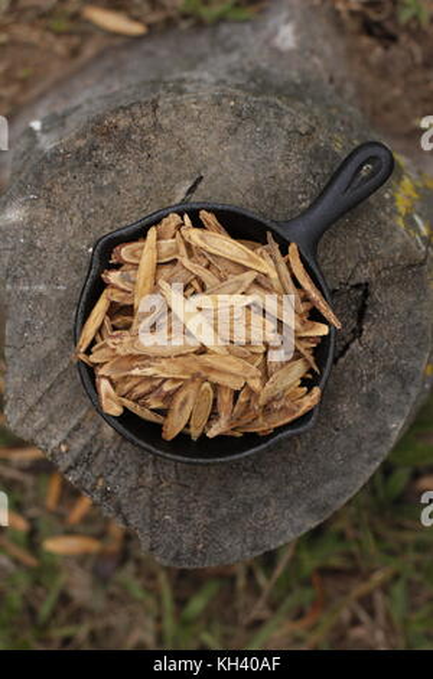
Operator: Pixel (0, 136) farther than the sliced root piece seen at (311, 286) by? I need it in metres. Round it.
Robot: 0.22 m
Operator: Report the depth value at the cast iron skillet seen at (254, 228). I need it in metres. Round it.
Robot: 0.60 m
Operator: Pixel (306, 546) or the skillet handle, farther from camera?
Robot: Pixel (306, 546)
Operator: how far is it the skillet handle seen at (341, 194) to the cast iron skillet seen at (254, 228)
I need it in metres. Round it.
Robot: 0.05 m
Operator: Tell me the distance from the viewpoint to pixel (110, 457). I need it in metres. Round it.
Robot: 0.63 m
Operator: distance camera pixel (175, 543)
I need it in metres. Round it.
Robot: 0.63 m
